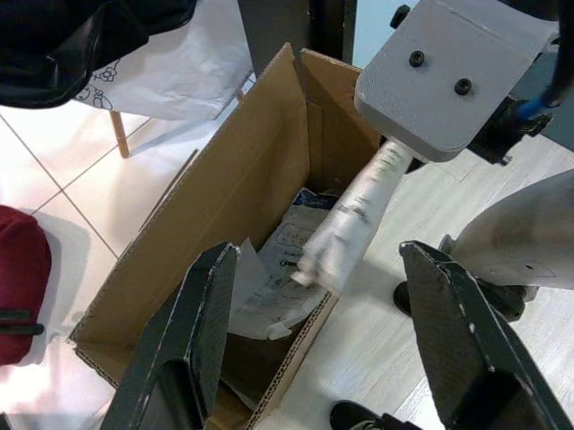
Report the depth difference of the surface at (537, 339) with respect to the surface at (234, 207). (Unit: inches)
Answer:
5 inches
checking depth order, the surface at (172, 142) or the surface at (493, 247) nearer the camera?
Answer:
the surface at (493, 247)
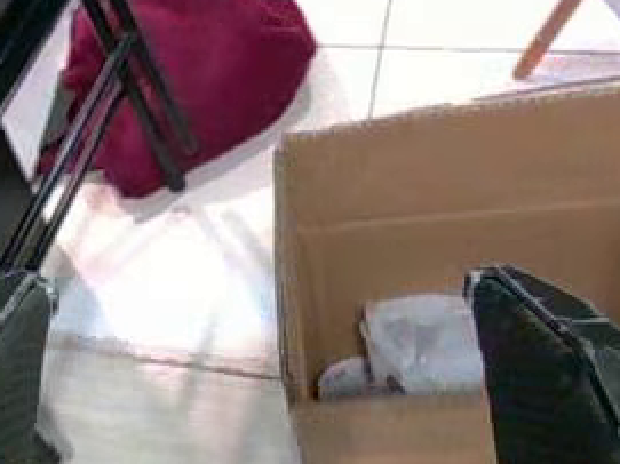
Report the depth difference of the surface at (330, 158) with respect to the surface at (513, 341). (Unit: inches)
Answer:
18 inches
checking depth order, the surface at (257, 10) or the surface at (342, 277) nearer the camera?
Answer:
the surface at (342, 277)
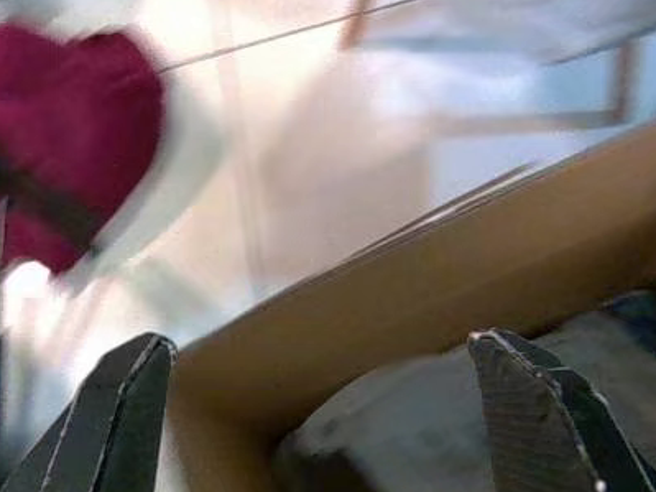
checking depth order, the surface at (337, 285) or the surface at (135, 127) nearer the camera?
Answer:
the surface at (337, 285)
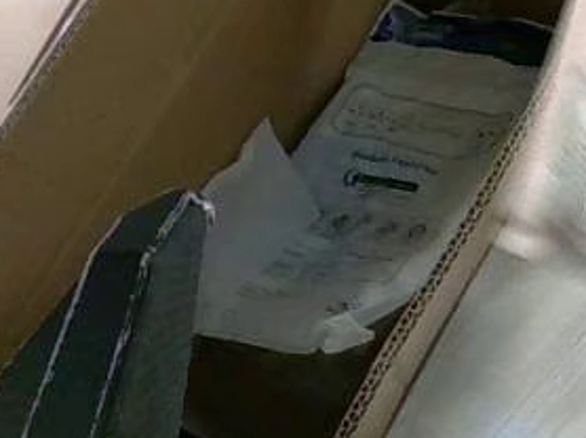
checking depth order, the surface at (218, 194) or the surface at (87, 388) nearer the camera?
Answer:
the surface at (87, 388)
